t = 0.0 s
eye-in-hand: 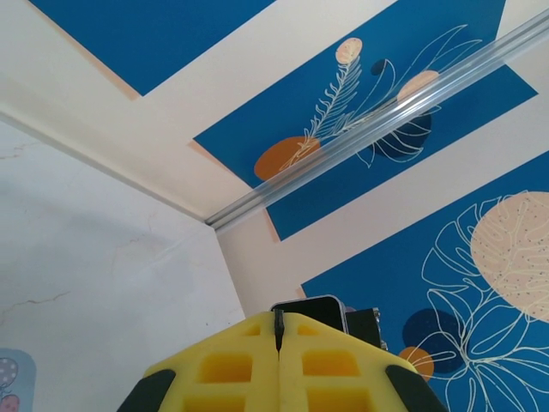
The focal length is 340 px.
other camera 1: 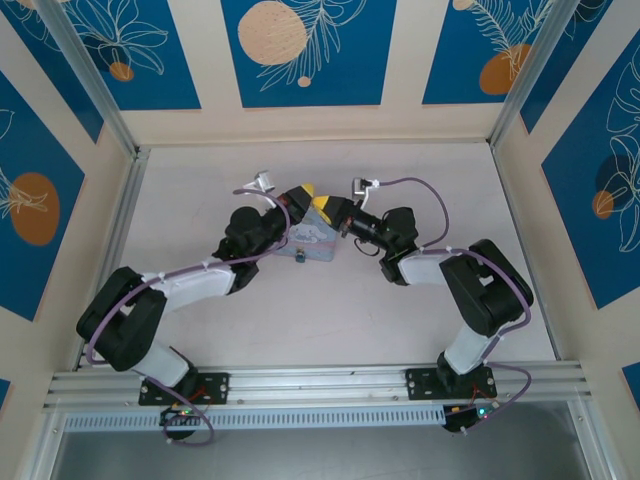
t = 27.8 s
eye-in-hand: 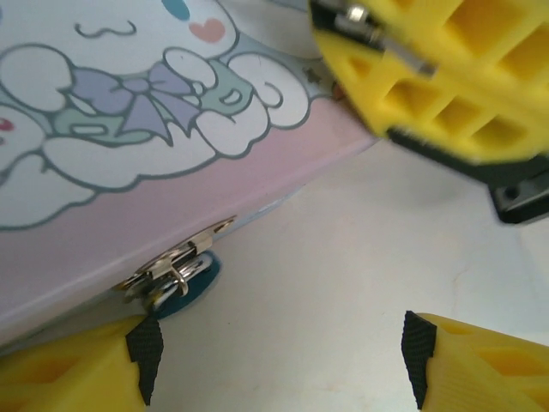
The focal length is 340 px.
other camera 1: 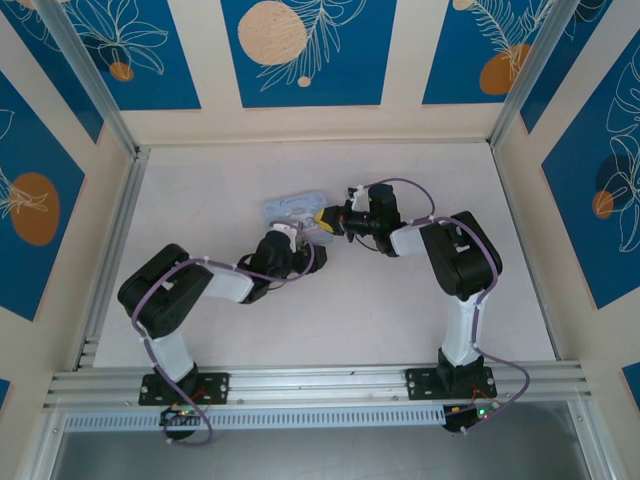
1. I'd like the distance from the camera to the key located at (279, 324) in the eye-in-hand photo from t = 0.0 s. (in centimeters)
Along the camera's viewing axis, the key located at (279, 324) in the eye-in-hand photo from t = 0.0 s is 8.2 centimetres out.
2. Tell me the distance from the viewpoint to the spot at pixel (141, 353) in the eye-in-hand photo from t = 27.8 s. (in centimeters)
Judging by eye, the spot at pixel (141, 353) in the eye-in-hand photo from t = 27.8 s is 8.3 centimetres from the camera.
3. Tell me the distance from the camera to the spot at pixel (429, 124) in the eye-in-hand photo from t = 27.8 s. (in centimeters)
The distance between the lens and the spot at pixel (429, 124) in the eye-in-hand photo from t = 27.8 s is 8.0 centimetres.
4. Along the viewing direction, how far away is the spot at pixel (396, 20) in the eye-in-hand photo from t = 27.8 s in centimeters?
The spot at pixel (396, 20) in the eye-in-hand photo from t = 27.8 s is at a depth of 6.2 centimetres.
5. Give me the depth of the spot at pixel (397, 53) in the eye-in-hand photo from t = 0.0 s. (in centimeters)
Looking through the camera, the spot at pixel (397, 53) in the eye-in-hand photo from t = 0.0 s is about 63.3 centimetres away.
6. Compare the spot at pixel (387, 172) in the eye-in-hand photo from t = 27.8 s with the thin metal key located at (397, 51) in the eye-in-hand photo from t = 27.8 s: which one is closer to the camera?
Of the two, the spot at pixel (387, 172) in the eye-in-hand photo from t = 27.8 s and the thin metal key located at (397, 51) in the eye-in-hand photo from t = 27.8 s, the one nearest the camera is the thin metal key located at (397, 51) in the eye-in-hand photo from t = 27.8 s.
